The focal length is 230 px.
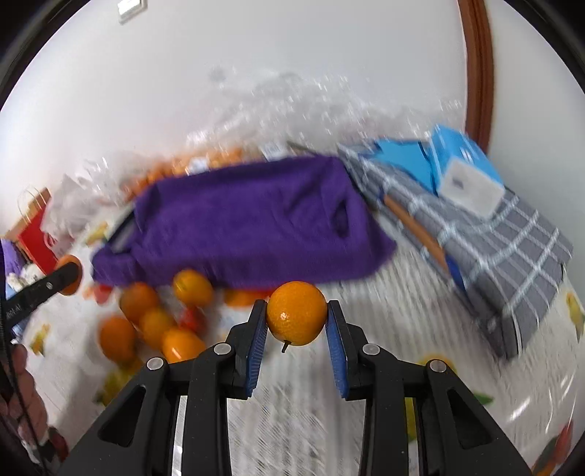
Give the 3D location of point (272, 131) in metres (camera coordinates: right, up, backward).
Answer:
(-0.047, 0.227, -0.389)

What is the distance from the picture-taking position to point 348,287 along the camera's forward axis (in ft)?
0.620

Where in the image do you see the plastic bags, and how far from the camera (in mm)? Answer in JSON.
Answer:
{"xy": [311, 103], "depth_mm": 382}

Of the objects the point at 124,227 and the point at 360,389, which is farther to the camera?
the point at 124,227

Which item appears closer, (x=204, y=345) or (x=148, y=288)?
(x=204, y=345)

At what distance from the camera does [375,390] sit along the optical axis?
57 millimetres

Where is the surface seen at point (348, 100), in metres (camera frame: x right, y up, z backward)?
(0.104, 0.300, -0.372)

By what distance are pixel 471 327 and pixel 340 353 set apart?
0.144 m

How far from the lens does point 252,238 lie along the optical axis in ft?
0.796

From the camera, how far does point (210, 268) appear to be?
18.6 cm

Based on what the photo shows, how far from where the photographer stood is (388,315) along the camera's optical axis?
6.44 inches

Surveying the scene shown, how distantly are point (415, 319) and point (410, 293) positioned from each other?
0.025m

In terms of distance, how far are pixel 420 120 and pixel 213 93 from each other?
45.8cm

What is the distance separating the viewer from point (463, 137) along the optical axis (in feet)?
0.797

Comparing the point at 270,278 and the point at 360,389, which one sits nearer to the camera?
the point at 360,389

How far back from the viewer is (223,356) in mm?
73

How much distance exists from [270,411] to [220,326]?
0.083m

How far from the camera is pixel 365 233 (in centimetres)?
18.5

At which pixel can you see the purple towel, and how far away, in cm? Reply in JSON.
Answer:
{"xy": [249, 220], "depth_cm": 27.0}
